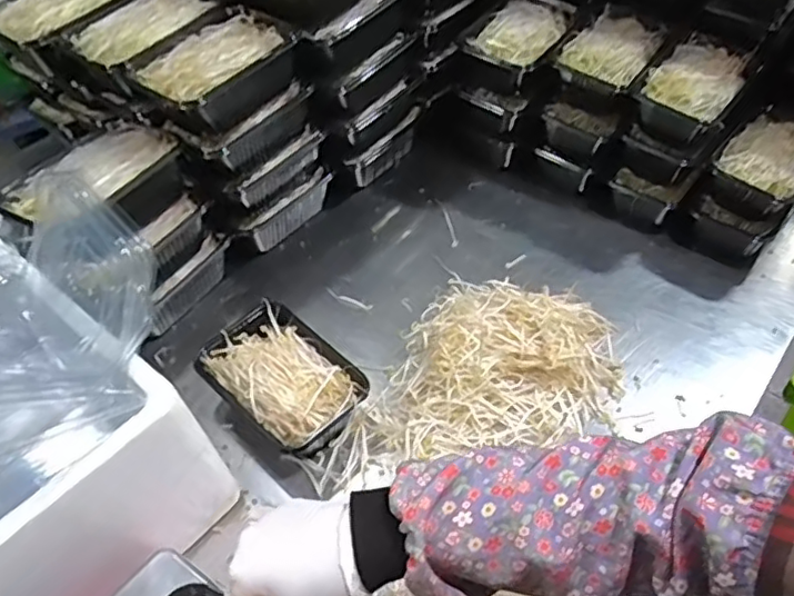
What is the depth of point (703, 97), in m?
0.819
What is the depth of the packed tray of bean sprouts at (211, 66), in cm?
76.1
